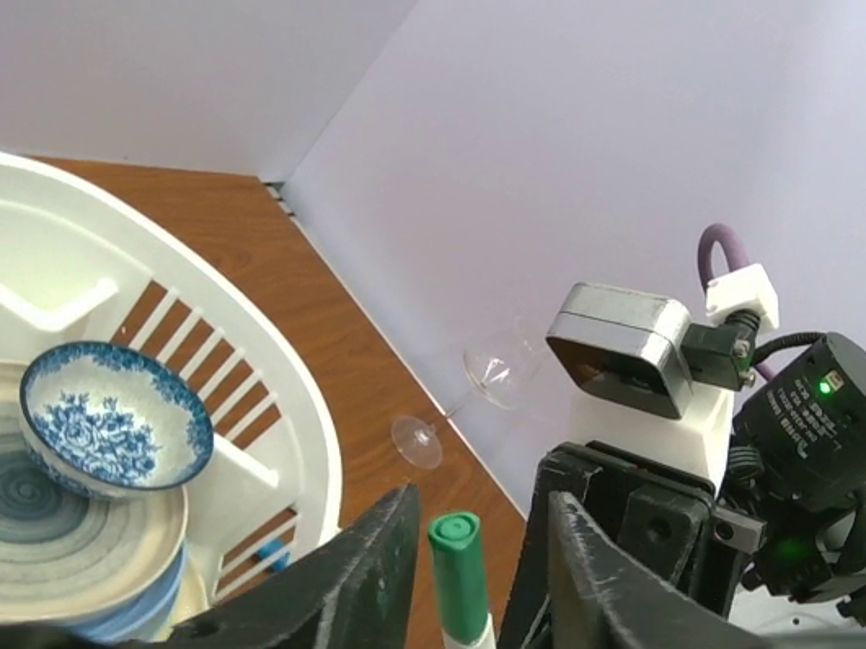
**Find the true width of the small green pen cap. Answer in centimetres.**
1.1 centimetres

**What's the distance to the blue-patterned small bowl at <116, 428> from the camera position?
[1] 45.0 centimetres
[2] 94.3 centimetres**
[1]

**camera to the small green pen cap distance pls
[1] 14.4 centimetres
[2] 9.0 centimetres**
[1]

